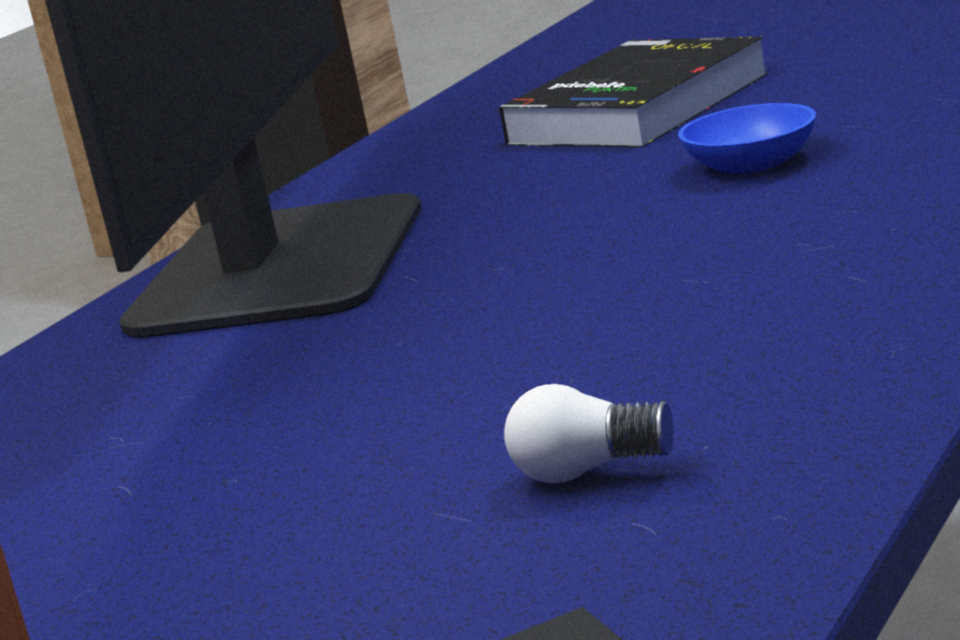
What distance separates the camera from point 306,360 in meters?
1.130

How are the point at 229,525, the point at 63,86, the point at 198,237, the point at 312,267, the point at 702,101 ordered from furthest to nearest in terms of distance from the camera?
1. the point at 63,86
2. the point at 702,101
3. the point at 198,237
4. the point at 312,267
5. the point at 229,525

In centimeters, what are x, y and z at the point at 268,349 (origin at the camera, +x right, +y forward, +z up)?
(-12.8, 116.1, -1.8)

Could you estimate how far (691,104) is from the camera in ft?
4.827

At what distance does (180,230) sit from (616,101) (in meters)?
2.094

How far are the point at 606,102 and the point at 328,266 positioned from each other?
29.4cm

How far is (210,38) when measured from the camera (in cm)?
121.4

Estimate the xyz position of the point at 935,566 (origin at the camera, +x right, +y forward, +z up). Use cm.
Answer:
(51.5, 217.0, -27.9)

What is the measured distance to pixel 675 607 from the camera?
0.778 meters

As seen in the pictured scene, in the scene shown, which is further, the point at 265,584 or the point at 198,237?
the point at 198,237

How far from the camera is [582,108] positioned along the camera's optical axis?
1444 millimetres

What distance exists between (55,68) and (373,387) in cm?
294.7

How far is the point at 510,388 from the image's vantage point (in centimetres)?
103.0

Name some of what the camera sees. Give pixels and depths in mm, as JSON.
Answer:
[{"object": "book", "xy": [633, 92], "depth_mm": 1453}, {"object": "bulb", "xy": [581, 432], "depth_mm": 883}]

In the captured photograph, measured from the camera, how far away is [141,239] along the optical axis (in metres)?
1.061

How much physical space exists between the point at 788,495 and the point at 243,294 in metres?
0.492

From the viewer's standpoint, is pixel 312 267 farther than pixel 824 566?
Yes

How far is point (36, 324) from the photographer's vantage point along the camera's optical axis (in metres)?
3.653
